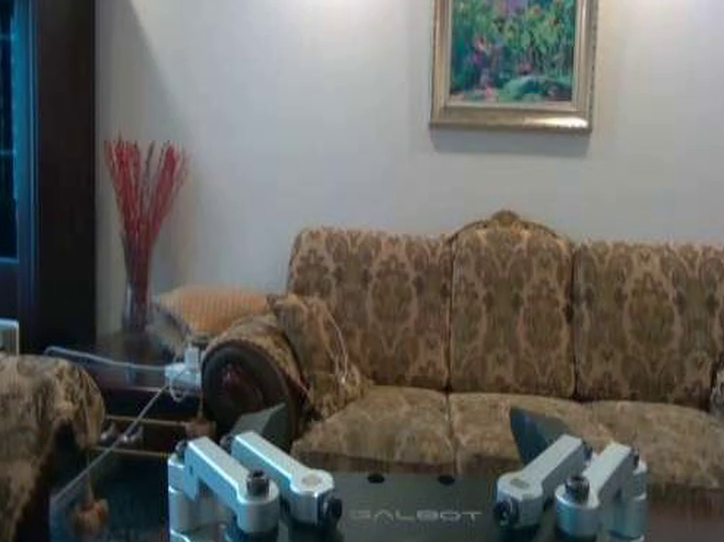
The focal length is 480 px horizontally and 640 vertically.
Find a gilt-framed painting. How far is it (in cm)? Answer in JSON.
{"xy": [514, 9], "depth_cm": 233.5}
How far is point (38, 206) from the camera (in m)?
2.18
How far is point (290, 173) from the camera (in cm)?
246.7
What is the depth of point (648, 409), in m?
1.81
